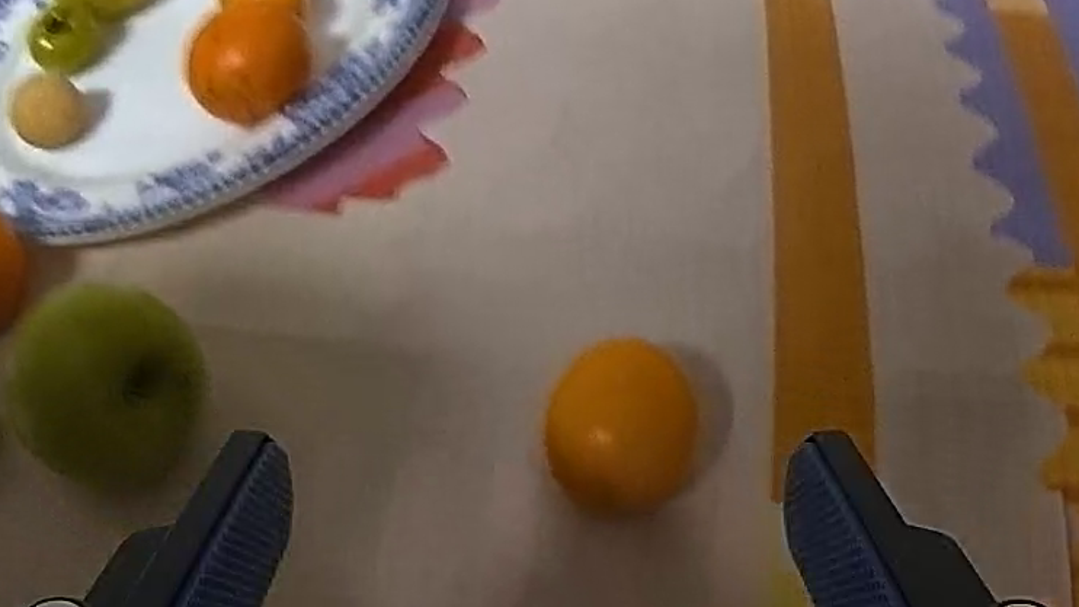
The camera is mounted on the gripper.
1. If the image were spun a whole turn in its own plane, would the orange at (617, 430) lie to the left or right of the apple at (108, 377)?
Right
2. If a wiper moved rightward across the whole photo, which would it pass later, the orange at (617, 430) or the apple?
The orange
